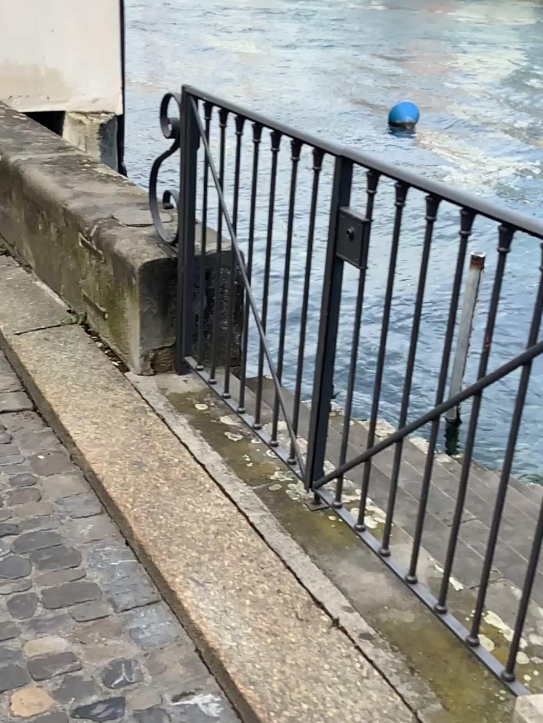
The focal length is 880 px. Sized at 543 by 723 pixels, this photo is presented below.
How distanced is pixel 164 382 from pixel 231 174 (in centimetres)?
86

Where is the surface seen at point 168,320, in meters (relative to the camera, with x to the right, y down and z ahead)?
(-0.37, -0.15, 3.20)

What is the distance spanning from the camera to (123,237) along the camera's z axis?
138 inches

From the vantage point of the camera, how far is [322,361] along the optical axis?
2343 millimetres

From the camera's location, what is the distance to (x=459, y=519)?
9.19ft

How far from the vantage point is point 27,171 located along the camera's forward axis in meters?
4.42

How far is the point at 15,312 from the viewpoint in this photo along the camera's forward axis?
400 centimetres

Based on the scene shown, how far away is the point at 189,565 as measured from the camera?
7.60 feet

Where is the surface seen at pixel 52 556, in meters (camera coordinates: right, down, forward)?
(-0.60, 0.54, 2.42)

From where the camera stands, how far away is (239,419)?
9.90 ft

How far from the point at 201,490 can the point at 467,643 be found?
93 centimetres

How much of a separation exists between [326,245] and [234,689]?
1.08 meters

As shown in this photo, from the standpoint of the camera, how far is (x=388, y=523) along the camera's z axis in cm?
253

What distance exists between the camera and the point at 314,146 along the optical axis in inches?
87.1

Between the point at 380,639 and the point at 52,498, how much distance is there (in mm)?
1162

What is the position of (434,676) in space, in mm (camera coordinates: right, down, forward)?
(366, 710, 1955)
